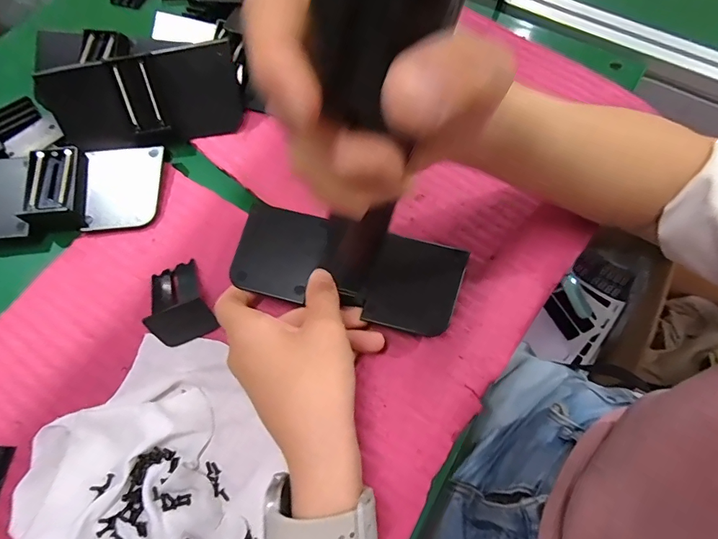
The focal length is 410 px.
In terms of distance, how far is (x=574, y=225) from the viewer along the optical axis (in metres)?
0.320

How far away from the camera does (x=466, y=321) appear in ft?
0.953

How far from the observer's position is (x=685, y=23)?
118.4 cm

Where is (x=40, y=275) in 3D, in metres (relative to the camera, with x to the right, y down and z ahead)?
(-0.244, 0.005, 0.314)

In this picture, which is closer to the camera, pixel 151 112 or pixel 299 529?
pixel 299 529

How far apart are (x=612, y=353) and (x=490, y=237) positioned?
737 mm

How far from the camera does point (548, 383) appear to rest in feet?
1.552

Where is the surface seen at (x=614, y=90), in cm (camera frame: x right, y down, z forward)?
(23.6, -16.6, 37.9)

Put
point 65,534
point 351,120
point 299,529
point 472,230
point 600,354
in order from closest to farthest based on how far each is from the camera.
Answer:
point 351,120, point 299,529, point 65,534, point 472,230, point 600,354

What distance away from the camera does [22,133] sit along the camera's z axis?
14.67 inches

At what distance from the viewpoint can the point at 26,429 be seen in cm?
27.0

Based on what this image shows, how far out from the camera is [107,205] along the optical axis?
1.074 feet

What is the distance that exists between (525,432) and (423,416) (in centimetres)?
23.2

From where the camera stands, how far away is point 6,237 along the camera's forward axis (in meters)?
0.320

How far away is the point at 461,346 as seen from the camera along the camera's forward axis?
28.3 cm

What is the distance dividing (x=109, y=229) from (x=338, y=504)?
271 mm

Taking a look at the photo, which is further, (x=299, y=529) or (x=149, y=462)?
(x=149, y=462)

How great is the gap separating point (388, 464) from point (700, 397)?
0.186 m

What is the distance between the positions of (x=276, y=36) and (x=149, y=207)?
0.863 feet

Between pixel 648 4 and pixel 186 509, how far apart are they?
1587mm

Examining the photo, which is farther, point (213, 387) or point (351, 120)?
point (213, 387)

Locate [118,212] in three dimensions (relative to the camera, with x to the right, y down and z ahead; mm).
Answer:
(-192, -46, 327)

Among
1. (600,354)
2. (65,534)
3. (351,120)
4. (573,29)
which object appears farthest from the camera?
(600,354)
